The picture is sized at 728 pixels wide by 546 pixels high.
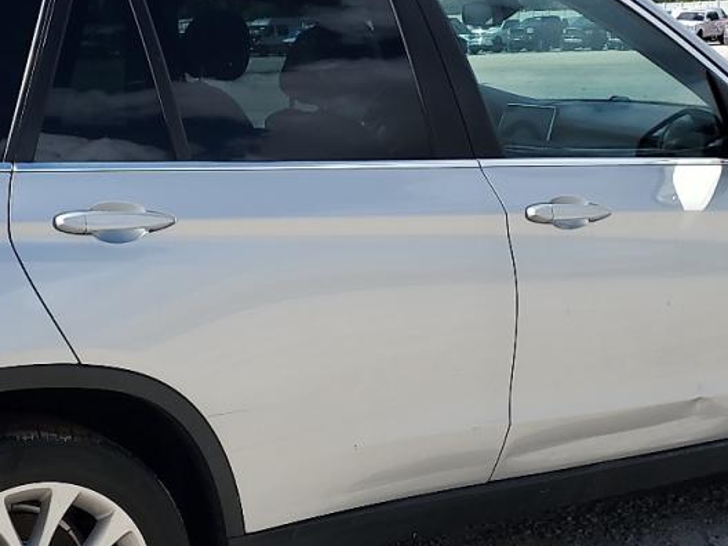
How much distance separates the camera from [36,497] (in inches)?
114

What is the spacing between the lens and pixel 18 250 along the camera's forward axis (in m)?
2.80

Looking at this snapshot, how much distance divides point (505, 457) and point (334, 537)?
0.55 metres

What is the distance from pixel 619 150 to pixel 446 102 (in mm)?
609

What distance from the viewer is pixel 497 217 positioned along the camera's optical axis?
349 centimetres

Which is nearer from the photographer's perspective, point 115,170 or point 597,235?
point 115,170

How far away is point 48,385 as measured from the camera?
2.85 meters

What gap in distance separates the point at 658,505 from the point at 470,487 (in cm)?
149

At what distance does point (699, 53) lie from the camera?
4.09m

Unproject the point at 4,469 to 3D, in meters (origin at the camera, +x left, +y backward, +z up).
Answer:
(0.76, -2.80, -0.42)

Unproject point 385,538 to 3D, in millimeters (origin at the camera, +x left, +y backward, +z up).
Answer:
(-54, -3449, -680)

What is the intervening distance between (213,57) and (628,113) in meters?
1.41

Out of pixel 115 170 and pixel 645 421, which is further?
pixel 645 421

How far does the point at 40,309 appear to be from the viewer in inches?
110

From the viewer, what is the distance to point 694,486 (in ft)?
16.6

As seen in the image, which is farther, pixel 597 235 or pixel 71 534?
pixel 597 235

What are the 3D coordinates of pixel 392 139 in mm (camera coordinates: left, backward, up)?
(-67, -3436, 331)

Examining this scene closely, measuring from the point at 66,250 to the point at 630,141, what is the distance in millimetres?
1799

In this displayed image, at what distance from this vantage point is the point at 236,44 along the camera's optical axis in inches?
130

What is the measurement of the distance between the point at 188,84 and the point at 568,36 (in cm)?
140

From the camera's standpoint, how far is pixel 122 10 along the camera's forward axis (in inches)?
123
